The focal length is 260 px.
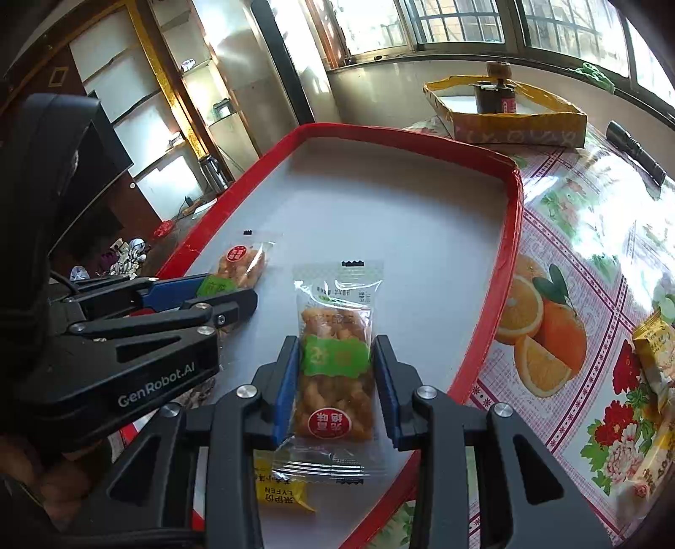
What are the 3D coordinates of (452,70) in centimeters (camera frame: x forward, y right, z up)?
(89.5, 59.1, 104.8)

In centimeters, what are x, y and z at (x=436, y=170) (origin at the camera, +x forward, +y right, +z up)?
(17.5, 7.7, 8.2)

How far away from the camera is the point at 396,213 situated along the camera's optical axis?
16.9 cm

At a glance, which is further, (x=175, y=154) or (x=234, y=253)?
(x=175, y=154)

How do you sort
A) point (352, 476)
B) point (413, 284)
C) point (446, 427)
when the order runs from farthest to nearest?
1. point (413, 284)
2. point (352, 476)
3. point (446, 427)

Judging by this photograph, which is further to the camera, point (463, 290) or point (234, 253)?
point (234, 253)

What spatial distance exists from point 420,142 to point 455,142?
2.9 cm

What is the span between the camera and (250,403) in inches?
2.83

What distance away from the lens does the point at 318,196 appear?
0.20 meters

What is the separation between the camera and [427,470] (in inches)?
1.87

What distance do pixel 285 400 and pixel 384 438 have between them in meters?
0.05

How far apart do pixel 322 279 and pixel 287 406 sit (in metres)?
0.07

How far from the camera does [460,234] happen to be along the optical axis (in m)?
0.15

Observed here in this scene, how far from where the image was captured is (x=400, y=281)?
0.470 ft

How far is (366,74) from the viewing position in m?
1.34

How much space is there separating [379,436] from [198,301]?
10.8cm

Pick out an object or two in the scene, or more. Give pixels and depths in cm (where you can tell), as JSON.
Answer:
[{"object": "like packet", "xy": [335, 338], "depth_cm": 11.5}, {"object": "black torch", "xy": [637, 151]}]

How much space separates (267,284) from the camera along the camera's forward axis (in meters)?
0.17
